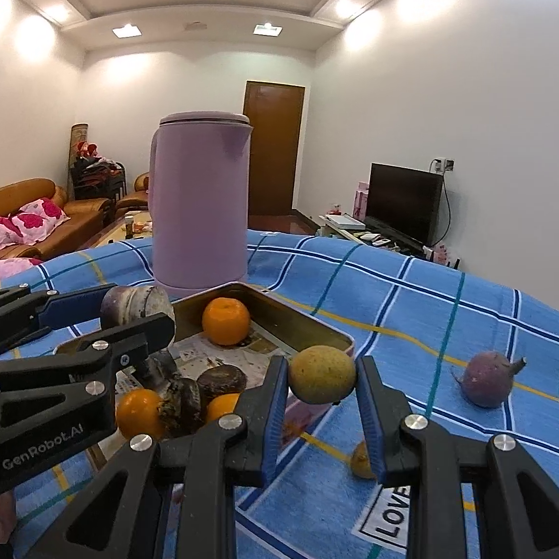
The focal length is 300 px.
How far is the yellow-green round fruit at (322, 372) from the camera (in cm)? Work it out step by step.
Real size ≈ 2.3 cm
Edge pixels: (322, 345), (322, 403)
Apparent size = 403 - 345 = 58 px
Distance = focal length * real size / apparent size = 300 * 2.3 / 58 = 11.9 cm
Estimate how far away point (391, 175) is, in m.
1.942
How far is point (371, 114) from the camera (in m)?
2.357
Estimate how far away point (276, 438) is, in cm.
8.2
